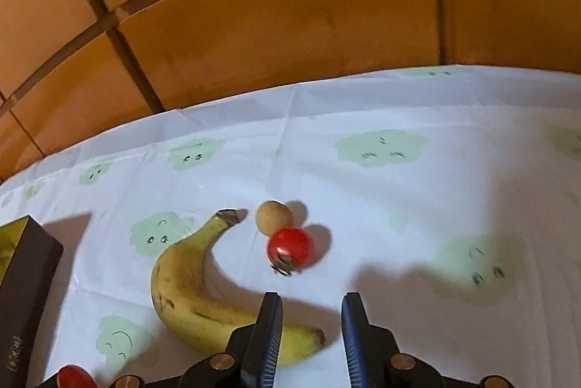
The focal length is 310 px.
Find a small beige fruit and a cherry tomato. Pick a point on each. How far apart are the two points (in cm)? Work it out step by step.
Small beige fruit: at (273, 215), depth ≈ 19.9 cm
Cherry tomato: at (288, 247), depth ≈ 17.9 cm
Offset in the image plane ≈ 2.2 cm
Depth offset = 19.9 − 17.9 = 2.0 cm
Total distance = √(offset in the image plane² + depth offset²) = √(2.2² + 2.0²) = 3.0 cm
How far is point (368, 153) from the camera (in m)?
0.237
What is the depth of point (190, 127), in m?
0.326
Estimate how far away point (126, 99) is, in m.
0.381
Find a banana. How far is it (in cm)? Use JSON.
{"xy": [203, 321], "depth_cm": 15.1}
